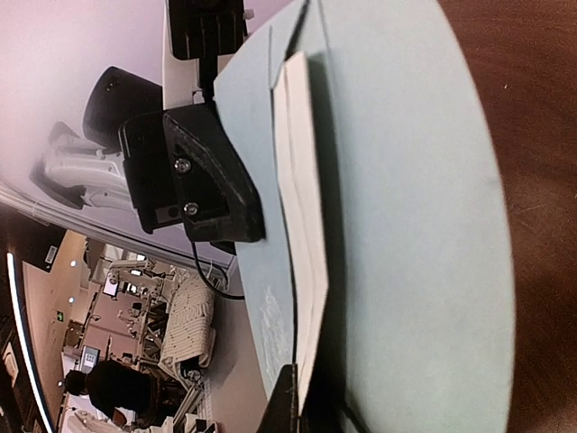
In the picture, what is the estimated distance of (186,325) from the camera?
670 millimetres

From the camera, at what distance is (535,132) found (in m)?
0.181

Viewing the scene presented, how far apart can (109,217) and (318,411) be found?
712 mm

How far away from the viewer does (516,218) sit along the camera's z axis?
0.601 feet

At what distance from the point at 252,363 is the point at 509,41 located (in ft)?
1.849

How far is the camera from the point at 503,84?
21.6 centimetres

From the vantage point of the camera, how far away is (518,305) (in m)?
0.161

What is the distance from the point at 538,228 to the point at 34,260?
0.985 m

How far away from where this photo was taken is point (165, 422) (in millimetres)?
754

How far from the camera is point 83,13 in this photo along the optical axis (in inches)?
15.94

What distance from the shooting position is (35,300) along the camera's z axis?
10.560 feet

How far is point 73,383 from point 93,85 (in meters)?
2.647

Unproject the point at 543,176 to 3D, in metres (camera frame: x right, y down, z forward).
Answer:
(0.181, -0.028, 0.169)

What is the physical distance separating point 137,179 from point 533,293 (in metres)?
0.252

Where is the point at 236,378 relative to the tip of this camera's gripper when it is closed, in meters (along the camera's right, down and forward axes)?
(-0.106, 0.251, 0.417)

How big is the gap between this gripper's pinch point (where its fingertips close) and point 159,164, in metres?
0.125

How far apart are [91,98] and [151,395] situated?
2.710 meters

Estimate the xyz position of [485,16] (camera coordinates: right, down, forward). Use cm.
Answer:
(21.7, -22.2, 24.6)

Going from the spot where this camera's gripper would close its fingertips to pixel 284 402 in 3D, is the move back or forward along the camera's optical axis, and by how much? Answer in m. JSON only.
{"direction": "back", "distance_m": 0.024}

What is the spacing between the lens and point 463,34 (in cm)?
27.3

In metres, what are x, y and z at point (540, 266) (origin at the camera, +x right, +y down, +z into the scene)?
(0.165, 0.035, 0.155)

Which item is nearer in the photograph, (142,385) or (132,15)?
(132,15)

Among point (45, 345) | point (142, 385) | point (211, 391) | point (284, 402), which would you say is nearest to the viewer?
point (284, 402)

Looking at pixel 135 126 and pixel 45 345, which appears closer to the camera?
pixel 135 126

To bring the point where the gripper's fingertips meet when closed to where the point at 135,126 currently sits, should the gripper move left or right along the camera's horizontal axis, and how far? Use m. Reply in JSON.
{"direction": "left", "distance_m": 0.080}

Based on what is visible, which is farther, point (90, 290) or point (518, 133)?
point (90, 290)

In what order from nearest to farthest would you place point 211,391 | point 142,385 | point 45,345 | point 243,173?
point 243,173 < point 211,391 < point 142,385 < point 45,345
